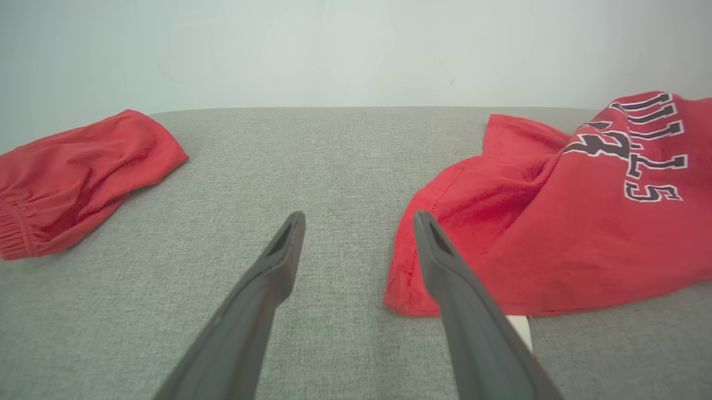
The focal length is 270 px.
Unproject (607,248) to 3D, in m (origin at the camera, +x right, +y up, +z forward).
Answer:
(0.175, -0.025, 0.180)

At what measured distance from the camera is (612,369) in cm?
14.1

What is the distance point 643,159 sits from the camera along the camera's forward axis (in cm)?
23.9

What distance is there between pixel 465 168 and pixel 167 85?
0.62 meters

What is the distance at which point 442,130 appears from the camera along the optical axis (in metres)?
0.33

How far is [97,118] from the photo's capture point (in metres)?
0.56

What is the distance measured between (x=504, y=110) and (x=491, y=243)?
0.32 m

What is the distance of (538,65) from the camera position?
561 millimetres

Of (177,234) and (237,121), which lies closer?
(177,234)

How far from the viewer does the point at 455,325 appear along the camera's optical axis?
0.07m

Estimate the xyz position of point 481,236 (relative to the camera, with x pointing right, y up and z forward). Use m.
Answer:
(0.091, -0.017, 0.196)

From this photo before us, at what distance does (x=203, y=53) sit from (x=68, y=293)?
51.5 centimetres

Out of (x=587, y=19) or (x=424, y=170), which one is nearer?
(x=424, y=170)

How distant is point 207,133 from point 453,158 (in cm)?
28.8

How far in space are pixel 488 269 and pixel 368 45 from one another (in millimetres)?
514

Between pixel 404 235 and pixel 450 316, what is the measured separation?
11.1 centimetres

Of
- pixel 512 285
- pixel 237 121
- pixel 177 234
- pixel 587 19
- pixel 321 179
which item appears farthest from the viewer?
pixel 587 19

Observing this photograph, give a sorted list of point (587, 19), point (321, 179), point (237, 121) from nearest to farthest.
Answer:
1. point (321, 179)
2. point (237, 121)
3. point (587, 19)

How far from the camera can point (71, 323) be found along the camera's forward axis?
0.15 meters

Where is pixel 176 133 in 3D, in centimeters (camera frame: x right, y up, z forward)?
(-22.4, 9.9, 32.8)

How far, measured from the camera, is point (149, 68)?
0.52 metres

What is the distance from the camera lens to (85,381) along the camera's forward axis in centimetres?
13.3

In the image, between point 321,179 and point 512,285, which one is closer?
point 512,285
